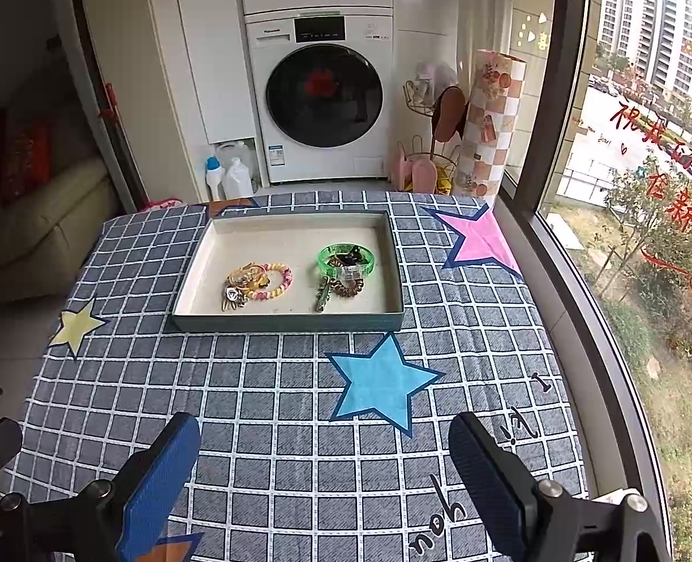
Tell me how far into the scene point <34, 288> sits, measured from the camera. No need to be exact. 1010 millimeters.
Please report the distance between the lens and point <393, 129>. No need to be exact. 1466 millimeters.
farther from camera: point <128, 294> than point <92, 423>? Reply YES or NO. YES.
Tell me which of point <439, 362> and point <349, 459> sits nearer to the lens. Point <349, 459>.
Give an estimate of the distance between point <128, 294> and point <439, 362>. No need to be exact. 465 millimeters.
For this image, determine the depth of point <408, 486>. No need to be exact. 292 millimeters.
